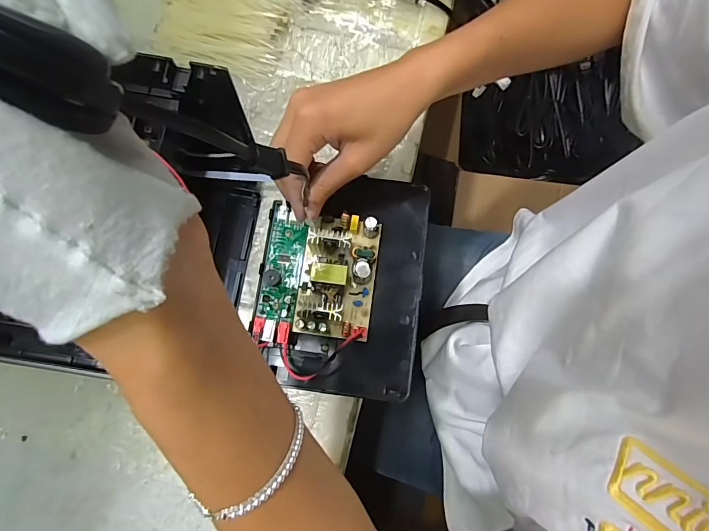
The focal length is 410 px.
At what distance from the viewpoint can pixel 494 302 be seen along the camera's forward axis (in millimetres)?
383

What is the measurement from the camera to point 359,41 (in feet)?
1.358

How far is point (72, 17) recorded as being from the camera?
0.320ft

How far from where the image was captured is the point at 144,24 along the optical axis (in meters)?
0.413

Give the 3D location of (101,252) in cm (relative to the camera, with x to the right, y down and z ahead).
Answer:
(-5.7, -0.3, 9.4)

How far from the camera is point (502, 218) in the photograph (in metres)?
0.721

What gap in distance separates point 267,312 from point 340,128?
154 millimetres

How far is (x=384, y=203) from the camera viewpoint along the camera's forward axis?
0.367m

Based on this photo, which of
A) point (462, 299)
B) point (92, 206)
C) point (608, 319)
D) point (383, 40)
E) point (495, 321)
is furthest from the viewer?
point (462, 299)

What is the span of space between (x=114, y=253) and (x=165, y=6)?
16.46 inches

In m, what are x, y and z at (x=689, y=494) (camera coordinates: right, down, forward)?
(0.152, 0.104, 0.182)

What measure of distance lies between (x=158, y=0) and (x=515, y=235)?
476mm

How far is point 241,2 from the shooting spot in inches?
15.66

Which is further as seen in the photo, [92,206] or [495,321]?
[495,321]

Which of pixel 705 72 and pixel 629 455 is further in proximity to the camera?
pixel 705 72

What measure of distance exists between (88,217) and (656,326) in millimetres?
273

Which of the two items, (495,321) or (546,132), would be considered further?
(546,132)

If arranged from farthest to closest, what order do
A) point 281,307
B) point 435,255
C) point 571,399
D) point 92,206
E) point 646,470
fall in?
point 435,255
point 281,307
point 571,399
point 646,470
point 92,206

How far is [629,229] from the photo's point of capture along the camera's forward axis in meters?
0.266

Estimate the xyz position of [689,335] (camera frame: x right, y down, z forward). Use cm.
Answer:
(17.4, 3.7, 21.3)

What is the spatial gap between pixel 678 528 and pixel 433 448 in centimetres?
33.7

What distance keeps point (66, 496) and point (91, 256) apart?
342 millimetres

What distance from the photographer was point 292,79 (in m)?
0.409
